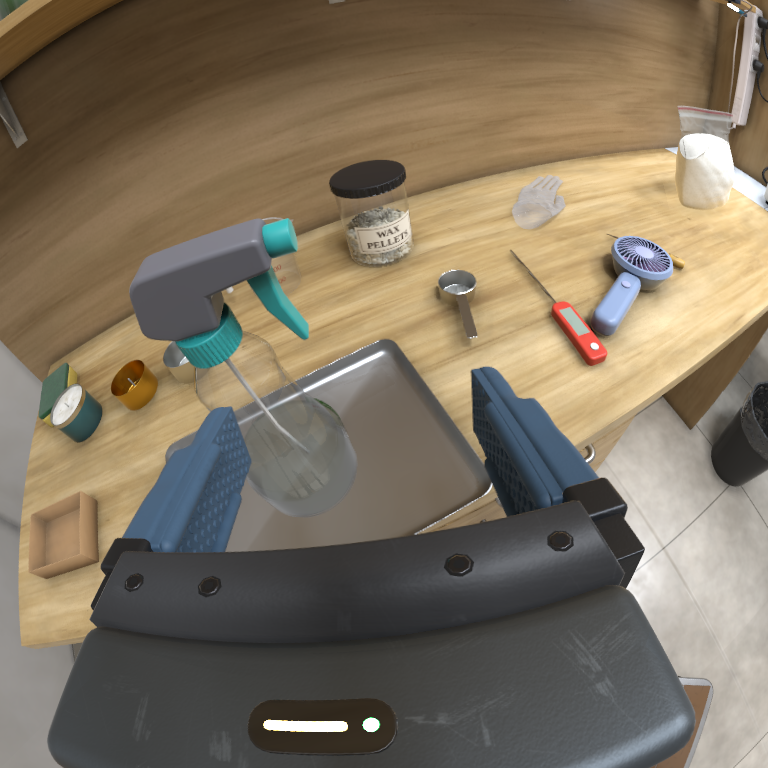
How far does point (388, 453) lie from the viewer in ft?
1.140

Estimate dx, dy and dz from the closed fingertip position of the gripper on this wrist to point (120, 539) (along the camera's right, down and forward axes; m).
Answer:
(-0.056, 0.027, -0.074)

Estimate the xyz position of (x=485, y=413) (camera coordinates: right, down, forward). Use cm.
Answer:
(3.3, 0.9, 12.1)

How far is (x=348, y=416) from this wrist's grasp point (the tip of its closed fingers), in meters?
0.228

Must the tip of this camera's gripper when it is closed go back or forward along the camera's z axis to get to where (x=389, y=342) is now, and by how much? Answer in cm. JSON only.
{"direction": "forward", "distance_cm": 26.0}

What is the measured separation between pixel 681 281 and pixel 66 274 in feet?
3.082

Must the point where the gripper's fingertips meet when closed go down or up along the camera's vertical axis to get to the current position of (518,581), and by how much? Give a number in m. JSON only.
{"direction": "down", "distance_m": 0.017}

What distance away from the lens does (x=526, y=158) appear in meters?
0.648

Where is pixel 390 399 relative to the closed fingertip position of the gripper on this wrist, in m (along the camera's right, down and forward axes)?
(0.018, 0.002, 0.230)

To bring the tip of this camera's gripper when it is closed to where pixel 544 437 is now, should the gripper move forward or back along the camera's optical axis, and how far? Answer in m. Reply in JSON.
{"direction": "back", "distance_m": 0.054}

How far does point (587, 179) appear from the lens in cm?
61.5

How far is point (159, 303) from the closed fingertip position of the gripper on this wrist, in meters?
0.108

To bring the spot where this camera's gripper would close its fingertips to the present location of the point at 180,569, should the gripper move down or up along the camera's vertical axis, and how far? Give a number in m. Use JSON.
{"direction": "down", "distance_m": 0.021}

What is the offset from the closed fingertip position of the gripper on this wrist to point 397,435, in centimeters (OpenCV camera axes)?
(2.4, 3.4, 20.5)

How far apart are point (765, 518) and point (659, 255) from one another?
1.134 meters

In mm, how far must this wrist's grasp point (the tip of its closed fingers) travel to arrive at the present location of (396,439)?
207

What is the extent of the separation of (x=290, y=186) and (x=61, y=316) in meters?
0.462

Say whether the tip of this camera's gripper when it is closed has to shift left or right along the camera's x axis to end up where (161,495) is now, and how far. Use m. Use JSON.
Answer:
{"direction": "left", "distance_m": 0.053}

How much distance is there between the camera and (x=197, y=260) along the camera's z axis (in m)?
0.148

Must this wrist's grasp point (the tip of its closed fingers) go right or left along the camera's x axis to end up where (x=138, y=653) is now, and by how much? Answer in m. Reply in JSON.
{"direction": "left", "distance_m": 0.027}
